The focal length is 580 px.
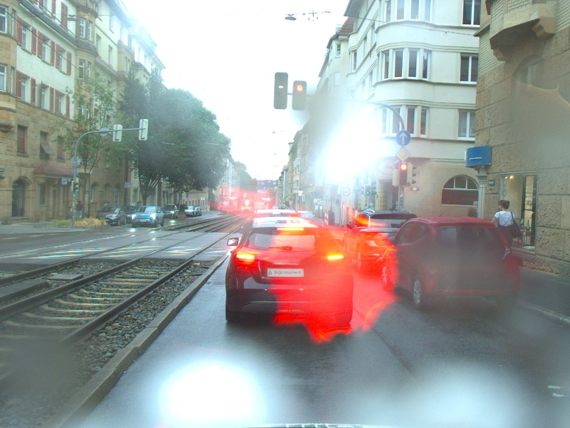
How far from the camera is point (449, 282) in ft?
29.4

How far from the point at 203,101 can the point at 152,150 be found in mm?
26664

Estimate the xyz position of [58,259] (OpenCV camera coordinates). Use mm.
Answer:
(-5984, 1151, 15254)

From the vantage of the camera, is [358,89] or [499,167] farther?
[358,89]

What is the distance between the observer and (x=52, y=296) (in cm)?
1002

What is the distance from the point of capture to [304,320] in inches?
298

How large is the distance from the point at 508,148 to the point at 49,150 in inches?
1346

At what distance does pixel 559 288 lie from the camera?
11199 mm

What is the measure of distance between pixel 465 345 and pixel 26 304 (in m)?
6.82

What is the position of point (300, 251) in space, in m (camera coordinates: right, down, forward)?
(0.21, 0.47, 7.56)

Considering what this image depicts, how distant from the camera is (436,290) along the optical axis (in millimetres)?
8954

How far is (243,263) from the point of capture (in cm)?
763

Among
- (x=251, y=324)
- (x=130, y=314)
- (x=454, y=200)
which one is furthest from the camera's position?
(x=454, y=200)

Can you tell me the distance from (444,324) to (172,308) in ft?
13.1

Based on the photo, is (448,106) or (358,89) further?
(358,89)

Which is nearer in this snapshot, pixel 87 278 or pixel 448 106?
pixel 87 278

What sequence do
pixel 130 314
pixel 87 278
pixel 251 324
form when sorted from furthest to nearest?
pixel 87 278, pixel 130 314, pixel 251 324

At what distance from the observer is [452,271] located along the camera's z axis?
356 inches

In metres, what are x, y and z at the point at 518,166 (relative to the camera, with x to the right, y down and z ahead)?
(6.57, -1.28, 16.17)

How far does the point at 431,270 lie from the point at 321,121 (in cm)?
6486

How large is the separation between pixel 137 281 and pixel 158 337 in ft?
21.1

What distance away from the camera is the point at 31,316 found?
8498 mm

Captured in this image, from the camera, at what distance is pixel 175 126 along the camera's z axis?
56.9 metres
